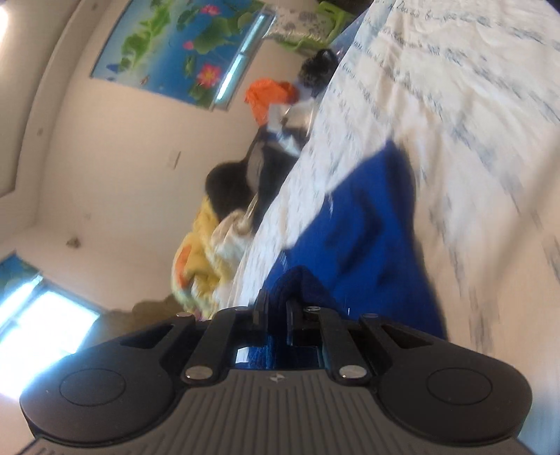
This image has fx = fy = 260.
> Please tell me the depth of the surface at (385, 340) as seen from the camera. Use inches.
2.7 in.
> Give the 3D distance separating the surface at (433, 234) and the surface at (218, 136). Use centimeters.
218.2 cm.
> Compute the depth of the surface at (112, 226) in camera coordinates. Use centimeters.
222.4 cm.
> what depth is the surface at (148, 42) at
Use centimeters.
165.1 cm.
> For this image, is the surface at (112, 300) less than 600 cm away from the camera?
Yes.
